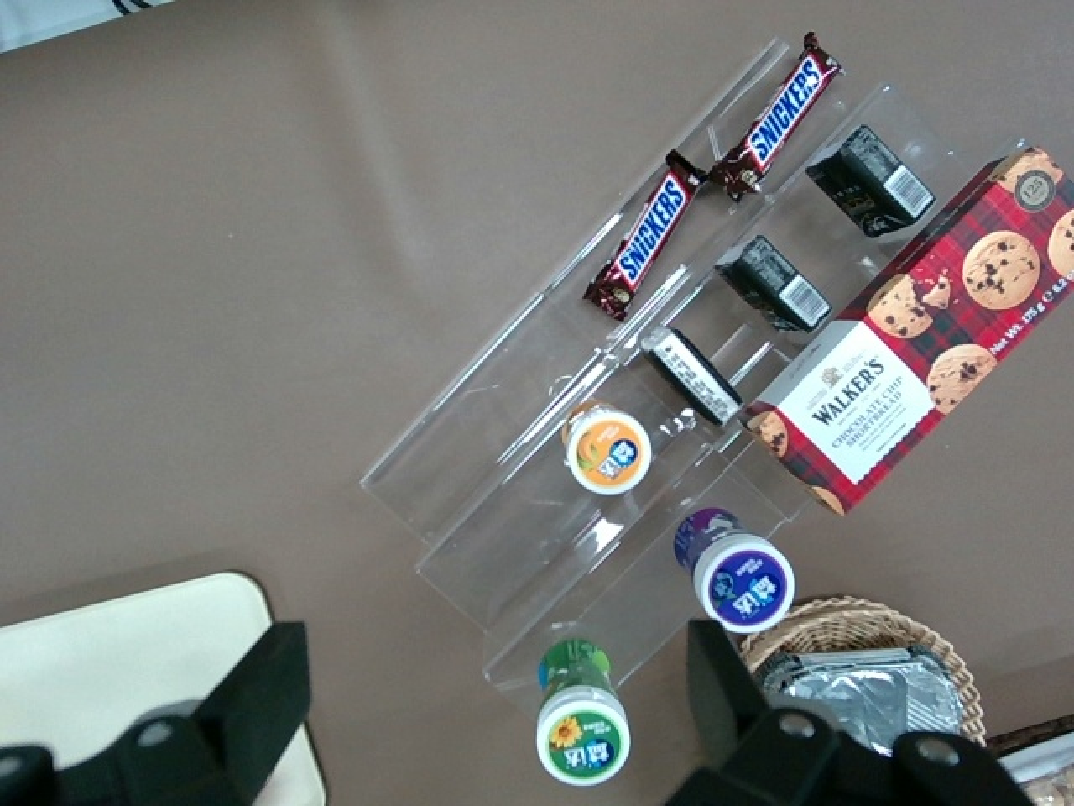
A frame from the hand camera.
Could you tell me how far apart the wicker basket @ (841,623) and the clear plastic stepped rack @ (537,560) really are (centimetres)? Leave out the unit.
26.7
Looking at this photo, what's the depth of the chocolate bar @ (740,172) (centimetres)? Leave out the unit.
49.9
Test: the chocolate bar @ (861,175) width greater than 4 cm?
yes
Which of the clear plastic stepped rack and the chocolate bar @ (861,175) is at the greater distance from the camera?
clear plastic stepped rack
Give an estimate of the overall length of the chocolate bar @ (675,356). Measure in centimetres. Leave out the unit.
7.8
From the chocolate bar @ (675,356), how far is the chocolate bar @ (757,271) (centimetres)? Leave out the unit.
7.7
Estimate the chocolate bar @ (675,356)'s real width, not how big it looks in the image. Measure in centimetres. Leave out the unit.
2.8
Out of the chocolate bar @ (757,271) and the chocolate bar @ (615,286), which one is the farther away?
chocolate bar @ (615,286)
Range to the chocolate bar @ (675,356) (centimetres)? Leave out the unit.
43.7
